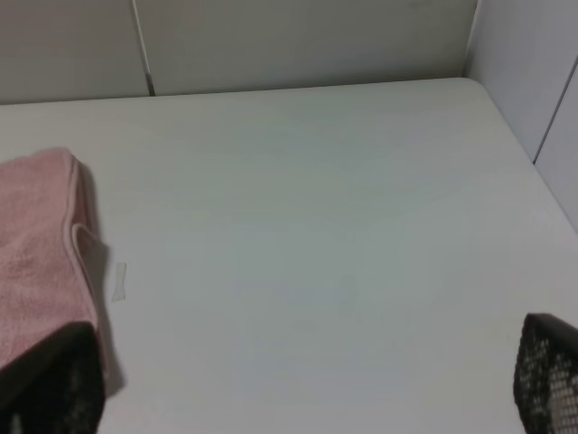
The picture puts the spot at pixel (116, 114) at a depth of 64.7cm.
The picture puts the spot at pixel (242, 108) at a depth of 65.0cm.
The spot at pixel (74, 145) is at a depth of 60.6cm.
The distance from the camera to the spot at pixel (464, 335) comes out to 42.3cm.
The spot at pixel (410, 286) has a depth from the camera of 45.8cm.
